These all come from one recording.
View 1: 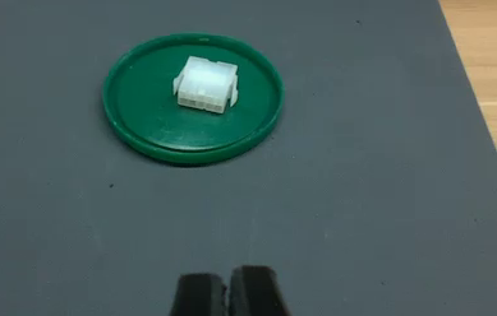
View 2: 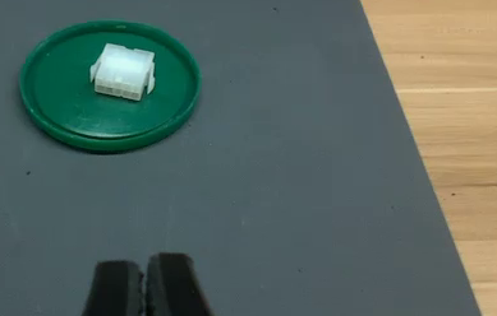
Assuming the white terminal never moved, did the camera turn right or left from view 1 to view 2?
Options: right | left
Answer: right
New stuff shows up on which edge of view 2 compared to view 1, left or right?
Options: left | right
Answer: right
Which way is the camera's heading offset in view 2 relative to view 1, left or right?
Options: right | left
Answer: right
